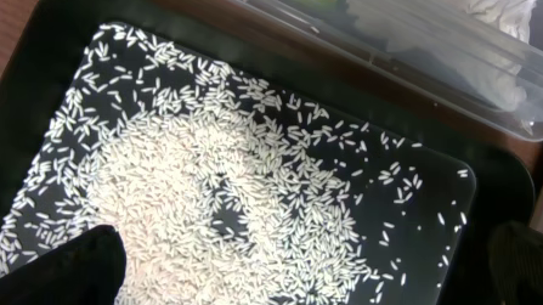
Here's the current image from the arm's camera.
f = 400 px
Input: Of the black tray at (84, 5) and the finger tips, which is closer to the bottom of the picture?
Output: The finger tips
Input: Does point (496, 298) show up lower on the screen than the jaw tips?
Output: Yes
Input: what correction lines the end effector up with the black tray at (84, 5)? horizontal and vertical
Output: Left by 11.7 cm, up by 2.8 cm
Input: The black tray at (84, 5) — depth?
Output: 21.0 cm
